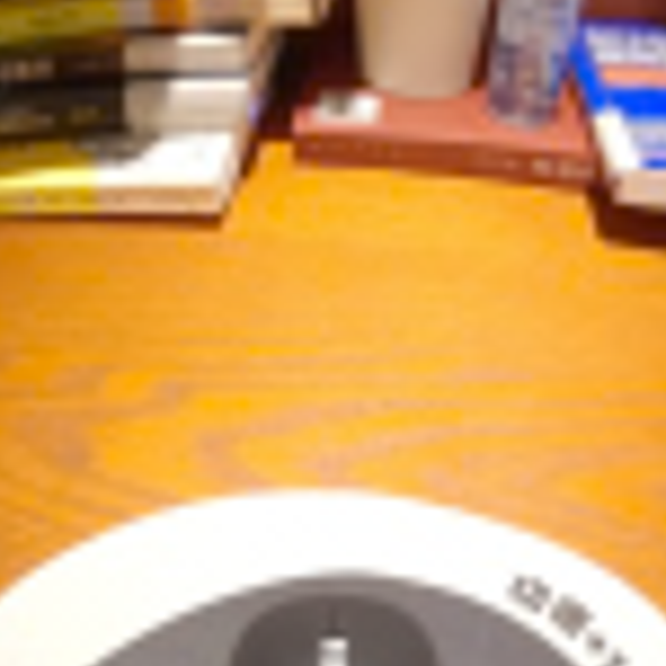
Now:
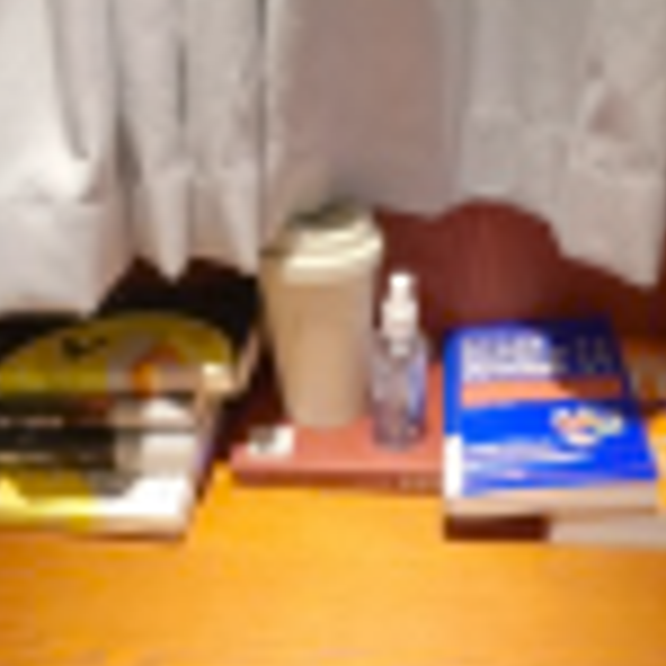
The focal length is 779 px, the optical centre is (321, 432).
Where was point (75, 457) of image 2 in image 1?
[67, 116]
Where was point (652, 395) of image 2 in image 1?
out of view
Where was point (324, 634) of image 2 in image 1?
[458, 349]
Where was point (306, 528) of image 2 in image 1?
[406, 214]
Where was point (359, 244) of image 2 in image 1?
out of view
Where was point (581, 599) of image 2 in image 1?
out of view
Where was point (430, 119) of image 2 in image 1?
out of view
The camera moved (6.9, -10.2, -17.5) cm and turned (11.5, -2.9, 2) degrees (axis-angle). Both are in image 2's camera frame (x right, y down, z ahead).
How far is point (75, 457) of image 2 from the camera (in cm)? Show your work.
Same point in image 1: (67, 116)
Lens distortion: too large to triangulate
Depth by eye: about 56.9 cm
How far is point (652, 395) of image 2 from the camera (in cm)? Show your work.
Same point in image 1: out of view, so can't triangulate
Depth by eye: about 59.0 cm
